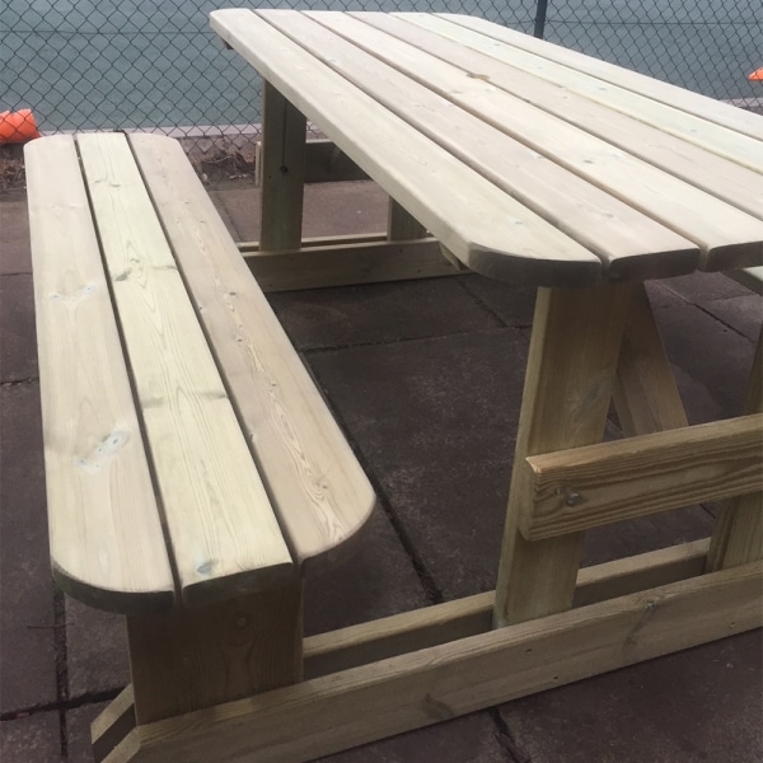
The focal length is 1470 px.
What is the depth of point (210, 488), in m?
2.13
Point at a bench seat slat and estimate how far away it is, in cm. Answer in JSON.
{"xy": [87, 406], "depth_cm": 229.4}
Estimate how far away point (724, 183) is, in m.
2.43
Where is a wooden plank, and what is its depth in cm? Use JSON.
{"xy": [444, 625], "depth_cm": 263.1}
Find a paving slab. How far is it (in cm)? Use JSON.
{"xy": [436, 440], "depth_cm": 338.2}
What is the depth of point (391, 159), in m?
2.44
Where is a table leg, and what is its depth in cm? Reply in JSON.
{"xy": [557, 427], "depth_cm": 240.3}
